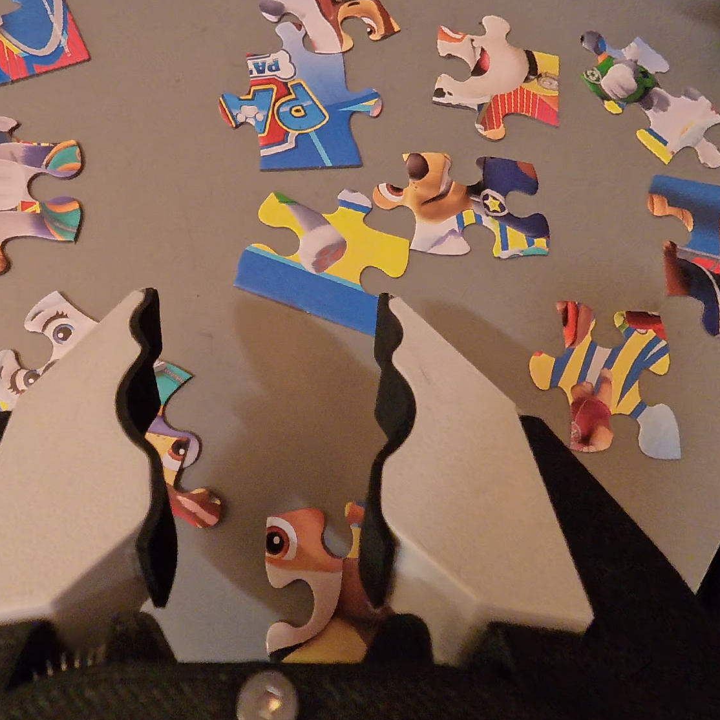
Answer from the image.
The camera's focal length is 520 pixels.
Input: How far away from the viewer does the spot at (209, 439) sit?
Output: I'd estimate 17.2cm.
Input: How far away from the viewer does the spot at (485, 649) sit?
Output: I'd estimate 6.7cm.
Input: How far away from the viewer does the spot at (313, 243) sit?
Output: I'd estimate 20.2cm.
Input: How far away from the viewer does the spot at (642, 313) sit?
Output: I'd estimate 23.2cm.
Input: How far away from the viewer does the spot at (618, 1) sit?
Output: I'd estimate 28.0cm.
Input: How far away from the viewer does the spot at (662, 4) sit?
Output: I'd estimate 28.7cm.
